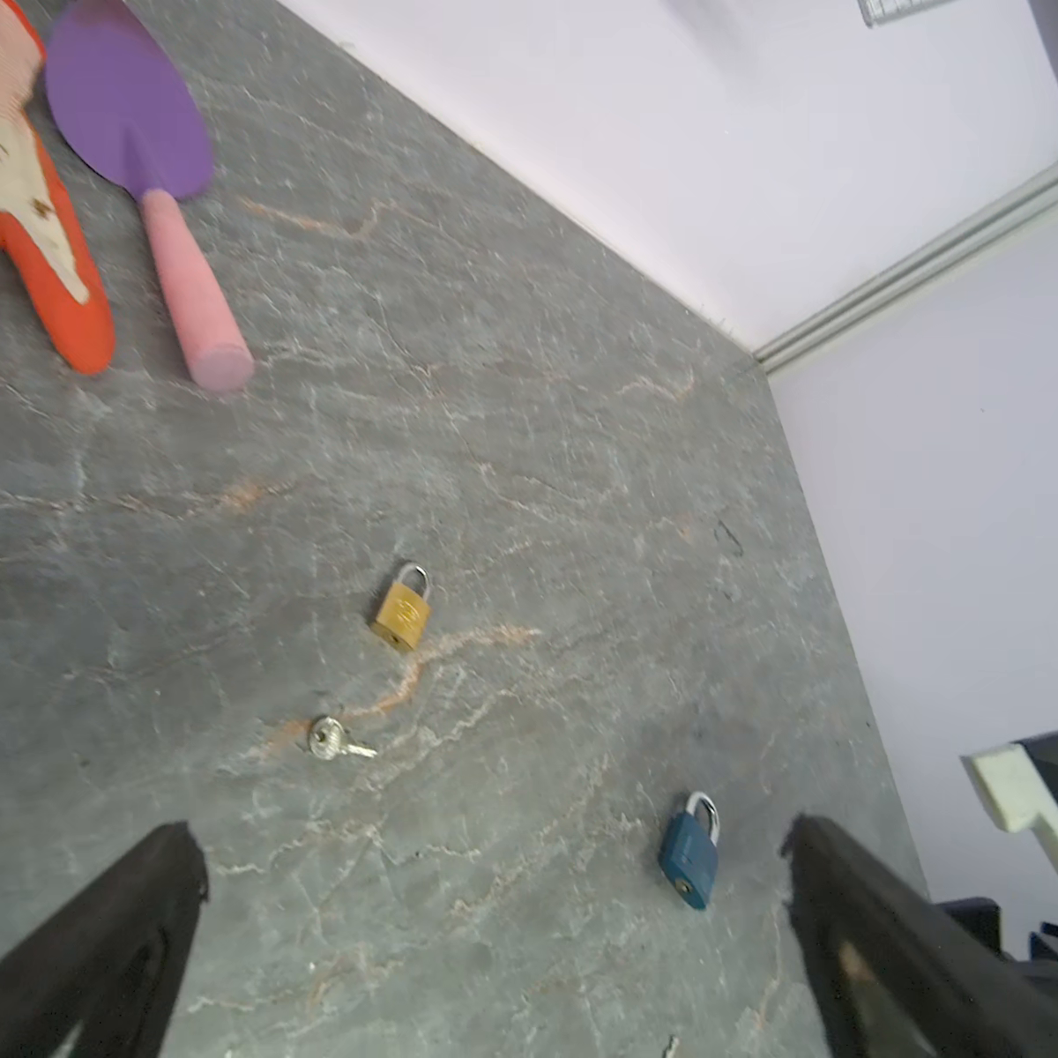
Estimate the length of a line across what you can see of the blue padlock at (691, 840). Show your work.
Physical size ≈ 6.9 cm
Opposite edges: (681, 895), (701, 793)
Size in the image = sqrt((701 - 681)^2 + (895 - 793)^2) = 104 px
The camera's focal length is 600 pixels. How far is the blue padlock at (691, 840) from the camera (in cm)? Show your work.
Depth = focal length * physical size / size in the image = 600 * 6.9 / 104 = 39.8 cm
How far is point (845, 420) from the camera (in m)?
0.768
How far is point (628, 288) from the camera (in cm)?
62.5
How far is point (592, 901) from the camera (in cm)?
31.8
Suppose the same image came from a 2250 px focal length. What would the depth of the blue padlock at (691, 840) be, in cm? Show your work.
Depth = focal length * physical size / size in the image = 2250 * 6.9 / 104 = 149.3 cm
